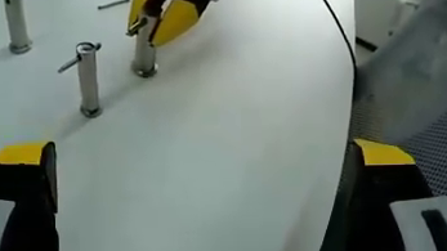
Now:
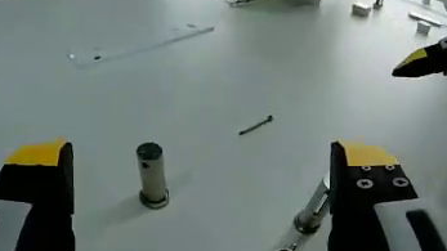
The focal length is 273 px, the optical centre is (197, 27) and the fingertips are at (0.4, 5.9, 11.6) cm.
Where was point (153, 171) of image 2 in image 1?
[14, 8]
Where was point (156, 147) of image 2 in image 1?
out of view
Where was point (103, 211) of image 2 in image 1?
out of view
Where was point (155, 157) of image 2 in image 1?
out of view
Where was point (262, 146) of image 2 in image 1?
[115, 16]
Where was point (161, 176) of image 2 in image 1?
[21, 15]
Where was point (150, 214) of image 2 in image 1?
[15, 57]
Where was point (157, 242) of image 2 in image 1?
[16, 76]
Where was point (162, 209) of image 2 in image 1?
[25, 53]
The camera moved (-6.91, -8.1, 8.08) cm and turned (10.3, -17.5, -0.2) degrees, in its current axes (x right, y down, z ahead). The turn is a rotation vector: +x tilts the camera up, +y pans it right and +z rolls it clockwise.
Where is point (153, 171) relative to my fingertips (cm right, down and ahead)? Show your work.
Match in image 1: (14, 8)
Lens distortion: too large to triangulate
Depth ≈ 17.9 cm
Right of the camera ≈ -3.2 cm
Down from the camera ≈ 10.6 cm
From the fingertips = (right, down, depth) − fingertips = (-3.2, 10.6, 17.9) − (0.4, 5.9, 11.6) = (-3.6, 4.7, 6.3) cm
If I closed now, would that point be between the fingertips? no
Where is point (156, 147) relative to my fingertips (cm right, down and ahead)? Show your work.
Match in image 1: out of view, so can't triangulate
Depth ≈ 18.7 cm
Right of the camera ≈ -3.0 cm
Down from the camera ≈ 8.9 cm
From the fingertips = (right, down, depth) − fingertips = (-3.0, 8.9, 18.7) − (0.4, 5.9, 11.6) = (-3.4, 3.0, 7.1) cm
If I closed now, would that point be between the fingertips? no
